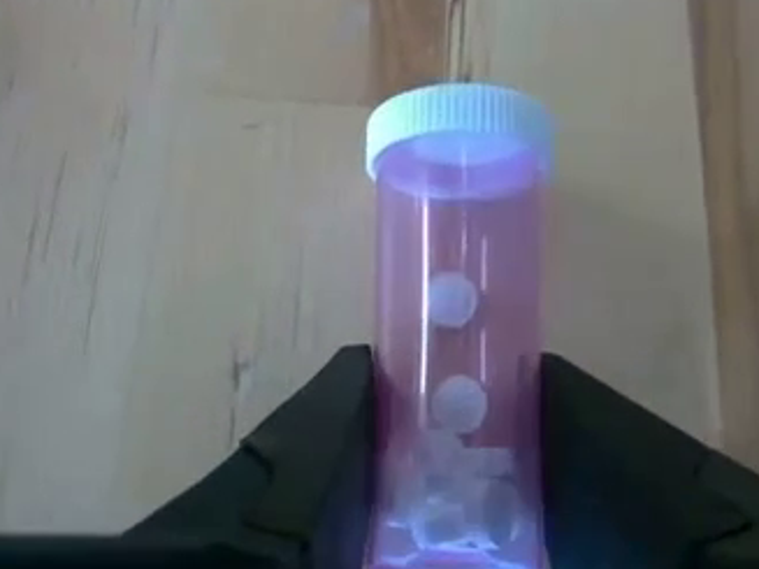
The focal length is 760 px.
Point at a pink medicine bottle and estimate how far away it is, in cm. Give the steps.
Pixel: (458, 135)
Opposite edges: (377, 341), (539, 341)
Size in the image = 539 − 377 = 162 px
True size ≈ 2.1 cm
Distance = focal length × true size / size in the image = 760 × 2.1 / 162 = 9.9 cm
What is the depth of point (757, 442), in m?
0.10
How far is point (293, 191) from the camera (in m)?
0.11
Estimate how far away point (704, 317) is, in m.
0.11
